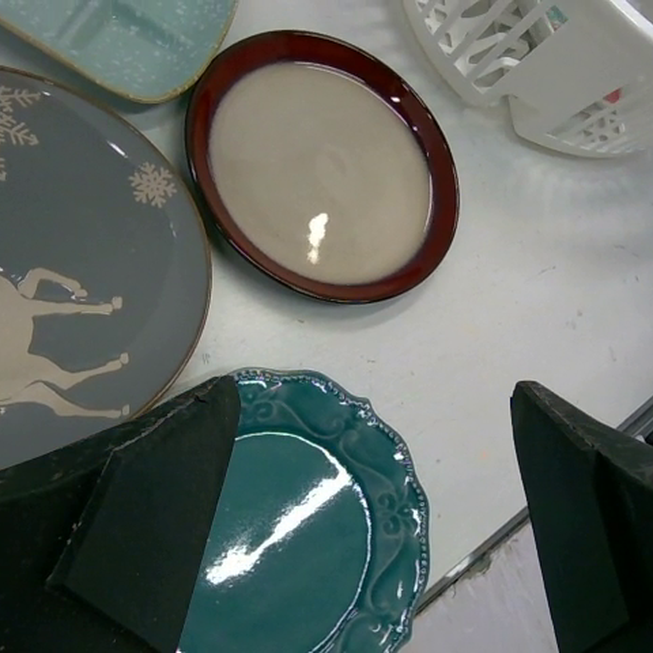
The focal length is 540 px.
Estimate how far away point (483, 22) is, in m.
0.389
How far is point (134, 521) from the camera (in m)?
0.092
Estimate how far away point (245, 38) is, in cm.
35.3
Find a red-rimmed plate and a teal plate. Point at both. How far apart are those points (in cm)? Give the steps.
Red-rimmed plate: pixel (354, 176), depth ≈ 39.8 cm
Teal plate: pixel (314, 563), depth ≈ 32.1 cm
Offset in the image plane ≈ 25.7 cm
Depth offset = 39.8 − 32.1 = 7.7 cm
Straight-line distance = √(offset in the image plane² + depth offset²) = √(25.7² + 7.7²) = 26.8 cm
